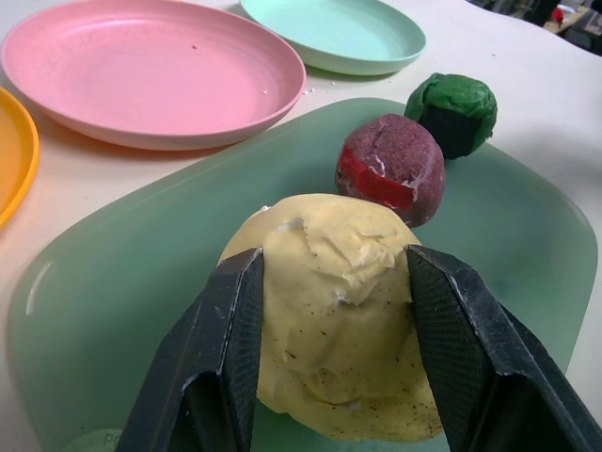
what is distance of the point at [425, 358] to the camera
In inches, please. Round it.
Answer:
3 inches
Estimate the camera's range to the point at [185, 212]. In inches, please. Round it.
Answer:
8 inches
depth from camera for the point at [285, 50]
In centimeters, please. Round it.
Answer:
30 centimeters
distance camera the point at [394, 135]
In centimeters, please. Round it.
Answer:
18 centimeters
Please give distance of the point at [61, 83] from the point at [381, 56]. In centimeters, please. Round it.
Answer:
29 centimeters
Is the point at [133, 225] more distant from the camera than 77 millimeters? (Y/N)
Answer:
Y
